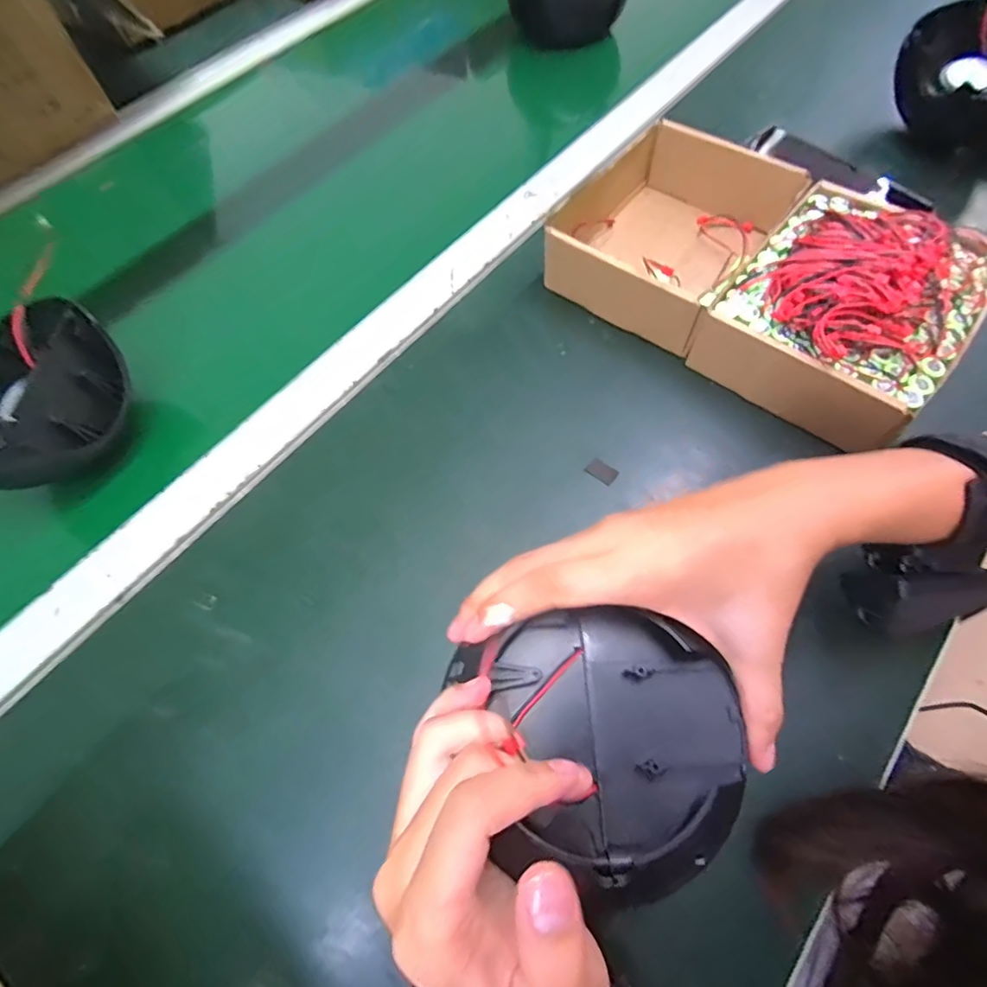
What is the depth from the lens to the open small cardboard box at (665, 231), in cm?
39.8
